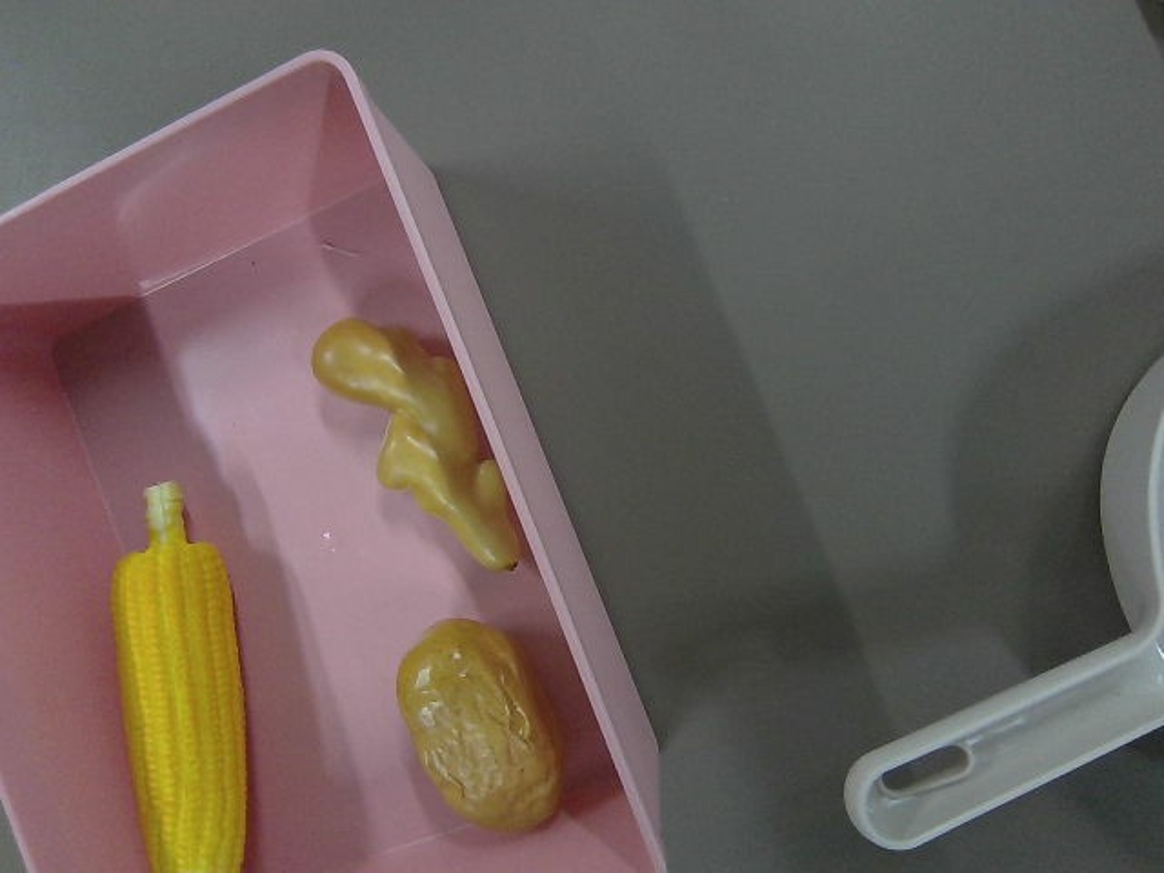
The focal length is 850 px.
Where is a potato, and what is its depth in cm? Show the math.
Location: (475, 708)
Endpoints: (443, 623), (521, 830)
Span in the image = √((521 − 443)² + (830 − 623)²) = 221 px
Actual span ≈ 9.3 cm
Depth = focal length × actual span ÷ span in the image = 850 × 9.3 ÷ 221 = 35.8 cm
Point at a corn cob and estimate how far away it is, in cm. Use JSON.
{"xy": [179, 673], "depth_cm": 37.3}
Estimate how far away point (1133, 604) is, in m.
0.328
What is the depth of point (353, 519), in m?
0.408
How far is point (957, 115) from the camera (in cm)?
35.8
